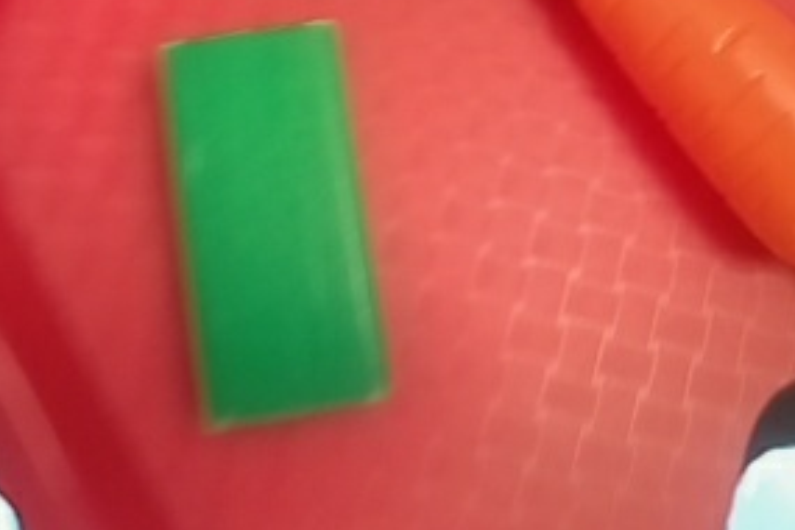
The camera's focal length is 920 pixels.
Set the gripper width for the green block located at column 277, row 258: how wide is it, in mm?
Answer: 29 millimetres
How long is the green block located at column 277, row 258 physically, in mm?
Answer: 61 millimetres
